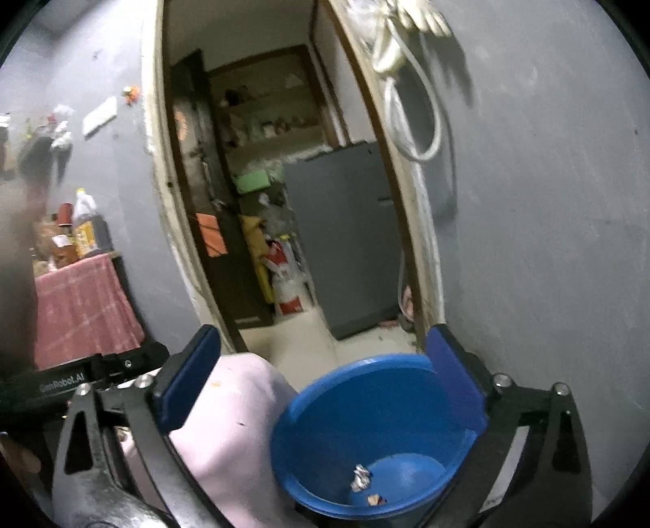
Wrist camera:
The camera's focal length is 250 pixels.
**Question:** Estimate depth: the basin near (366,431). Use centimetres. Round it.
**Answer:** roughly 38 cm

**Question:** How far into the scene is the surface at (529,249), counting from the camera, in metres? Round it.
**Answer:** roughly 0.41 m

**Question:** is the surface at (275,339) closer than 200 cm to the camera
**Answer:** yes

